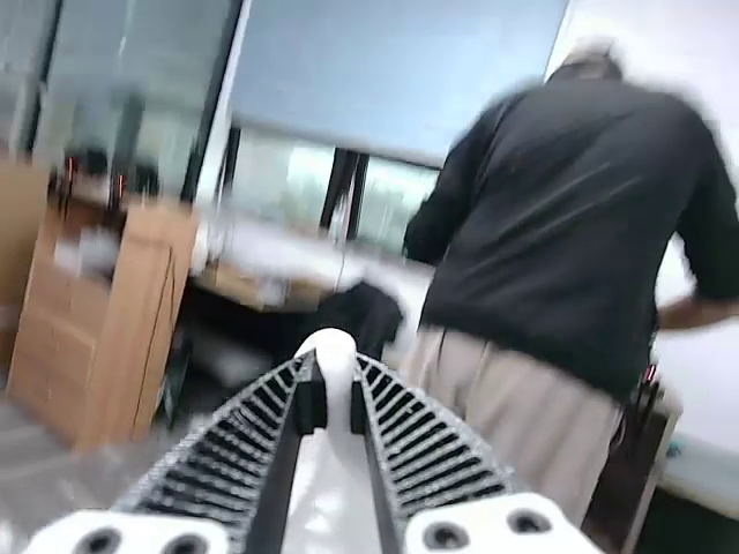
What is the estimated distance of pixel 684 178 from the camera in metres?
0.697

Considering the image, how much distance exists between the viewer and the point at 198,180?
9.566 feet

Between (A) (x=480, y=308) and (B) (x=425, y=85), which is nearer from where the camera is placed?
(A) (x=480, y=308)

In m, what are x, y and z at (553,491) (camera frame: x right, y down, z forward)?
(0.256, 0.286, 0.684)

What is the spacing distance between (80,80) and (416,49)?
168.1 centimetres

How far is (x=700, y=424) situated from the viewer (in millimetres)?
1758

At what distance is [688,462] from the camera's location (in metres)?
1.523

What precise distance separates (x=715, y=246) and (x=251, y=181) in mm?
2291

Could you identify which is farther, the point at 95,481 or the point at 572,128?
the point at 95,481

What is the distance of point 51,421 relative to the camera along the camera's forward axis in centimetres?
178.7

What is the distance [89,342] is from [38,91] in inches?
61.74

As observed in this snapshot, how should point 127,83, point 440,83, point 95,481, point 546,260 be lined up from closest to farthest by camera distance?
1. point 546,260
2. point 95,481
3. point 440,83
4. point 127,83

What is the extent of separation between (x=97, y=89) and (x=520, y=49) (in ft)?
6.782

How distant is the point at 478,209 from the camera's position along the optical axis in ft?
2.687

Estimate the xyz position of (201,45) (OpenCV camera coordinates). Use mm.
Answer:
(-859, -1251, 2937)

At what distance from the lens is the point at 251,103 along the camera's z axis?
111.35 inches

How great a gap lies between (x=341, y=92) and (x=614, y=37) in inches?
46.94

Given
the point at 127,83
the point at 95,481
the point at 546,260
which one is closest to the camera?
the point at 546,260

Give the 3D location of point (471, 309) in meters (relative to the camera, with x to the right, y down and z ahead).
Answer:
(0.168, 0.058, 0.763)

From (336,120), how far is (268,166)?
0.435 m

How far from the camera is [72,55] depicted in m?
2.610

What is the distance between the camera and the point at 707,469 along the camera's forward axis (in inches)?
59.10
